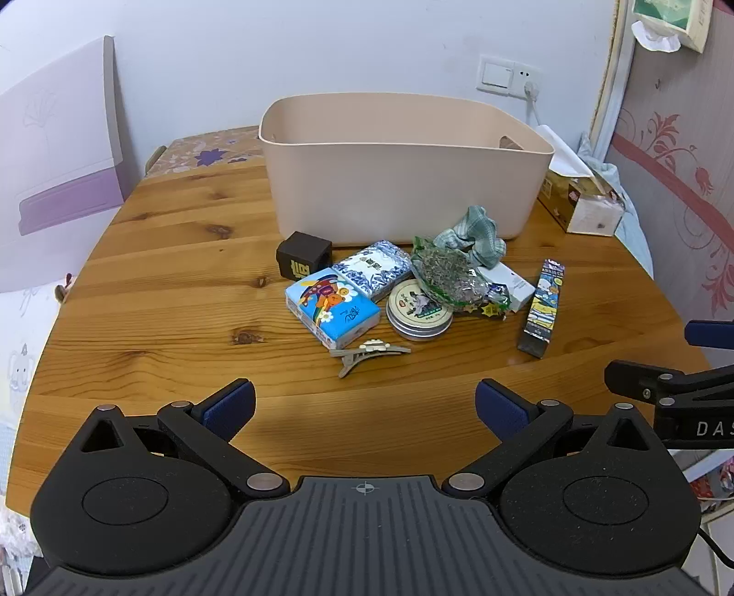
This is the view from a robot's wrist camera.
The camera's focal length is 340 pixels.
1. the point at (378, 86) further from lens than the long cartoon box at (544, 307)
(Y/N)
Y
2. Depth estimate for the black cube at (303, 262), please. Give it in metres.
Around 0.286 metres.
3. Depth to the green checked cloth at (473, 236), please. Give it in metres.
Looks like 0.304 metres.
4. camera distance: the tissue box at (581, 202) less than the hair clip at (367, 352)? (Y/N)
N
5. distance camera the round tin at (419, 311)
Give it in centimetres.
About 26.4 centimetres.
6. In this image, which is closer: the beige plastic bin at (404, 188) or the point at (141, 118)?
The beige plastic bin at (404, 188) is the nearer one.
